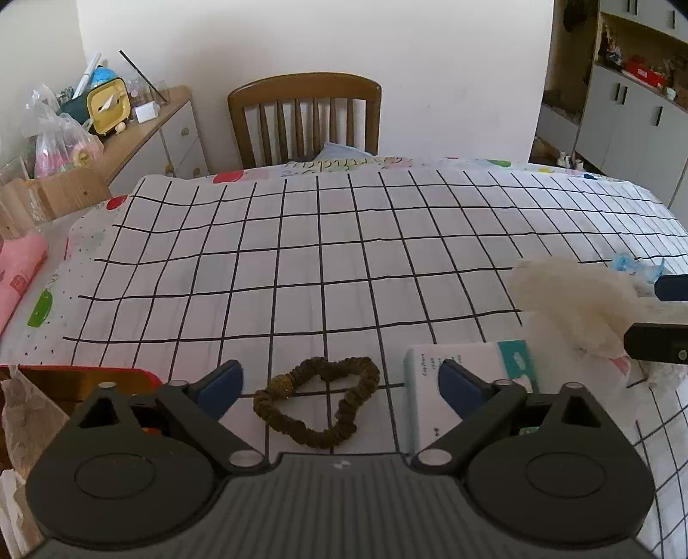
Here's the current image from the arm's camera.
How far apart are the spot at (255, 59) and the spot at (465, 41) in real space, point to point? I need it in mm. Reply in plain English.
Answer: The spot at (255, 59) and the spot at (465, 41) sit about 696 millimeters from each other.
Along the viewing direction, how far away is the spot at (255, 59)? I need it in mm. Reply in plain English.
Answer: From where the picture was taken, the spot at (255, 59) is about 788 millimeters away.
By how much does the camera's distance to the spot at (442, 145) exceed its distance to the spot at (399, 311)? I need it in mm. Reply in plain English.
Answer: Depth-wise, the spot at (442, 145) exceeds the spot at (399, 311) by 847 millimeters.
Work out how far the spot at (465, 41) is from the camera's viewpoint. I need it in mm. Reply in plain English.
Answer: The image puts the spot at (465, 41) at a depth of 792 millimeters.
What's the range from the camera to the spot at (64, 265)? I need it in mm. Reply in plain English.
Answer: From the viewpoint of this photo, the spot at (64, 265) is 301 millimeters away.
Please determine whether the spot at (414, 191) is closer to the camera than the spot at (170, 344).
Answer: no
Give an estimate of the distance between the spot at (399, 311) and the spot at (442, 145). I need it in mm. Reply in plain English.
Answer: In the real scene, the spot at (399, 311) and the spot at (442, 145) are separated by 1064 millimeters, point to point.
